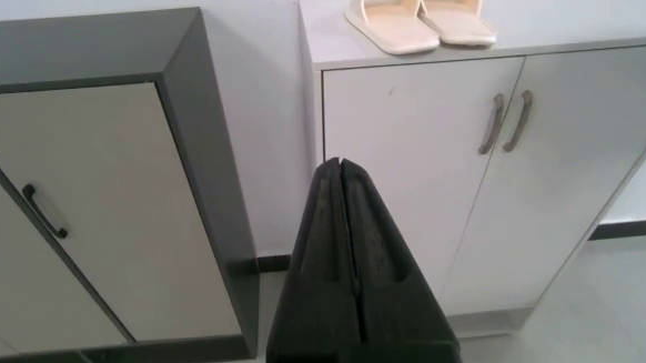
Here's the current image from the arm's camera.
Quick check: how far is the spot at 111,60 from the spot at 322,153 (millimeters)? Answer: roughly 269 millimeters
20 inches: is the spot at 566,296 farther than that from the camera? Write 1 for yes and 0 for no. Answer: 1
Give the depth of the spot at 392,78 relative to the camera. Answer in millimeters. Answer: roughly 406 millimeters
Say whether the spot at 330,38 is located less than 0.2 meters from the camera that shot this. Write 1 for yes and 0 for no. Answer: 0
